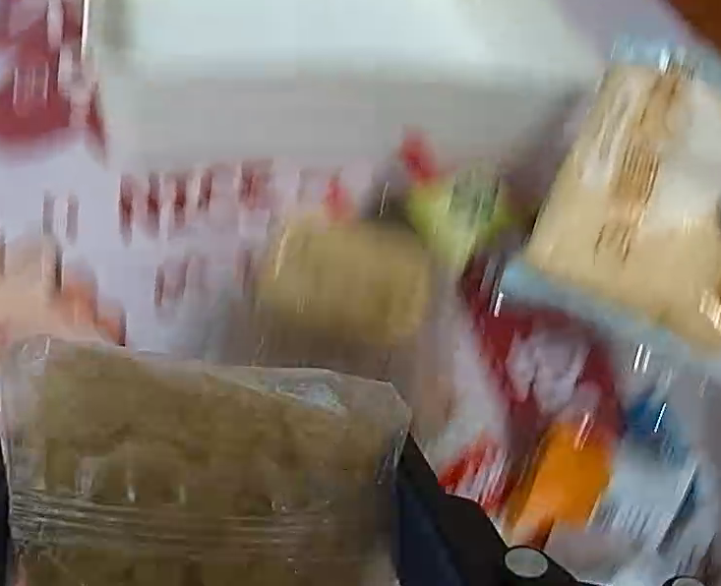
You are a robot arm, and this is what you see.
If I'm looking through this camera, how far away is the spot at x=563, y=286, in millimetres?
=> 237 mm
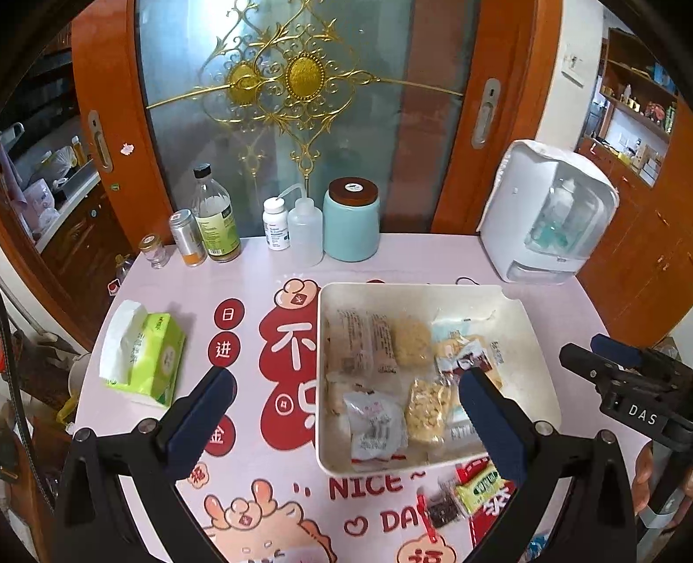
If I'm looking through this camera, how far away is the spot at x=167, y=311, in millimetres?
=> 415 mm
